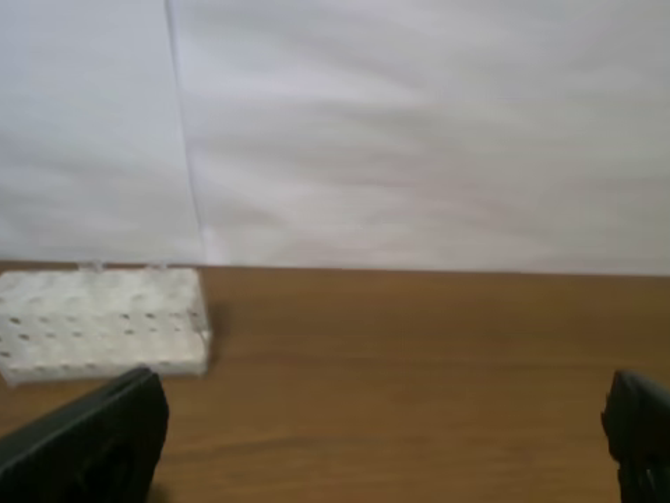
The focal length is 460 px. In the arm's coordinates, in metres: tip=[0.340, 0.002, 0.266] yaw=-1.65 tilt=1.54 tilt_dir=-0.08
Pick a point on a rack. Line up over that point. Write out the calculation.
Rack: pixel (91, 324)
Spot straight below the gripper: below the image
Gap right in the image: about -0.264 m
Gap up in the image: about 0.249 m
Image right, in the arm's axes = (cos(yaw), sin(yaw)) = (cos(-1.65), sin(-1.65)) = (-0.079, -0.997)
Image up, in the arm's axes = (-sin(yaw), cos(yaw)) = (0.997, -0.079)
Move = gap right * image right + gap up * image up = -0.264 * (-0.079, -0.997) + 0.249 * (0.997, -0.079) = (0.269, 0.244) m
New position = tip + move = (0.340, 0.002) + (0.269, 0.244) = (0.609, 0.246) m
Distance to move = sqrt(0.269^2 + 0.244^2) = 0.363 m
Lined up to begin with (within 0.02 m)? 0.363 >= 0.02, so no
